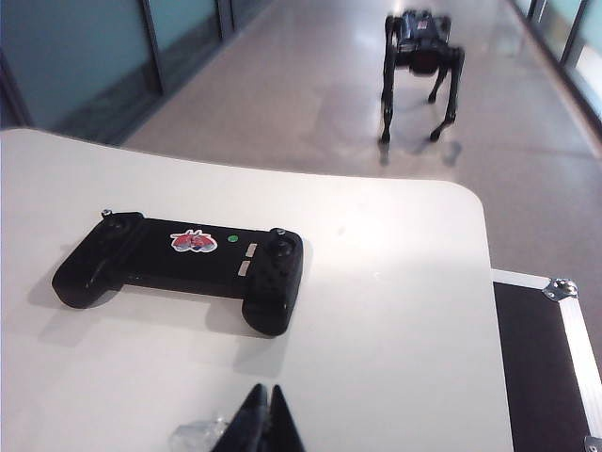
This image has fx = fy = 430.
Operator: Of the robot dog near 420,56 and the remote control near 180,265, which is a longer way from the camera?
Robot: the robot dog
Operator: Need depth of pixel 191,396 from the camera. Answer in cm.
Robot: about 33.4 centimetres
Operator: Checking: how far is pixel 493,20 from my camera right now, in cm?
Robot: about 346.8 centimetres
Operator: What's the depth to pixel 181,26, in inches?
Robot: about 96.6 inches
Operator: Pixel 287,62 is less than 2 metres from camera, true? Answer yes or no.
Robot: no
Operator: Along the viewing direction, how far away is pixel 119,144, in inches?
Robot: about 79.0 inches
